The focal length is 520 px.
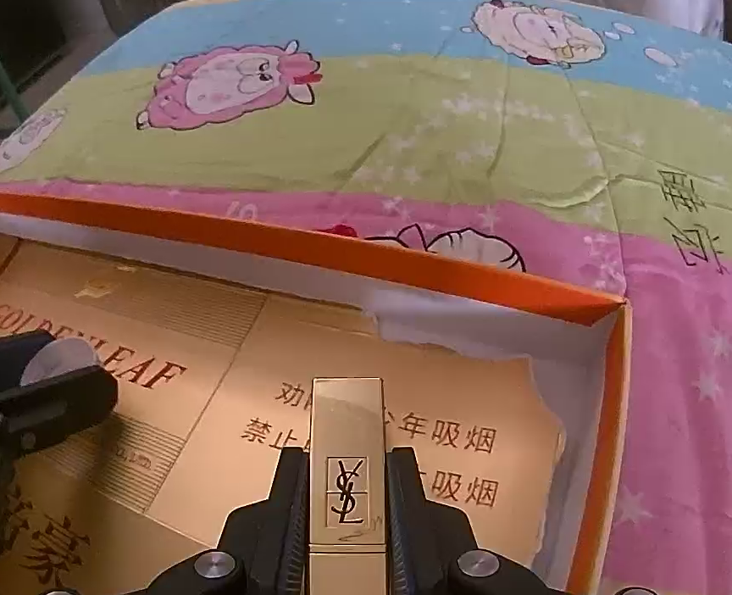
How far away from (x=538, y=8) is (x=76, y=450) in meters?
0.386

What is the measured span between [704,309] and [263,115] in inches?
8.82

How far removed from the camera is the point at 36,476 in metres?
0.139

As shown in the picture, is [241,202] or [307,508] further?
[241,202]

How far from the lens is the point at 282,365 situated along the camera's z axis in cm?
15.9

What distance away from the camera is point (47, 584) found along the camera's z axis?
11.6 cm

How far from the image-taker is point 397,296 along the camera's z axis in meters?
0.154

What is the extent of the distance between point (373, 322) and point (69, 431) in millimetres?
99

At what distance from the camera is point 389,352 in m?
0.158

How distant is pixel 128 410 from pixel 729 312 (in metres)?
0.212

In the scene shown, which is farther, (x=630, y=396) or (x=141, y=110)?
(x=141, y=110)

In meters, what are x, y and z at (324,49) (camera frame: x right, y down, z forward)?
(-0.025, -0.156, 0.301)

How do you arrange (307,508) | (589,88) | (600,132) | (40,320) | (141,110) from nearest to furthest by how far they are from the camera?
(307,508), (40,320), (600,132), (589,88), (141,110)

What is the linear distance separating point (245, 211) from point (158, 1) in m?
1.909

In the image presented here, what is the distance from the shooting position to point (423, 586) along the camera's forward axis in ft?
0.236

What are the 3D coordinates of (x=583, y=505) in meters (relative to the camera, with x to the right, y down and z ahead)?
(0.051, 0.047, 0.107)

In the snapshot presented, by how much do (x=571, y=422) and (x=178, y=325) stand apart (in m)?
0.130

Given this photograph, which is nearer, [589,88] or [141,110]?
[589,88]

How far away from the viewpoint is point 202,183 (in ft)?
0.749

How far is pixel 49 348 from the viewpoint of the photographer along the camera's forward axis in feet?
0.508

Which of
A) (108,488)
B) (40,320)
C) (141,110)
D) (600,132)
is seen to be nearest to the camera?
(108,488)

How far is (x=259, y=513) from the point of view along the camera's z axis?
0.092 meters

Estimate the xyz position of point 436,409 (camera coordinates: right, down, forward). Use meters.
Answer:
(0.020, 0.031, 0.142)
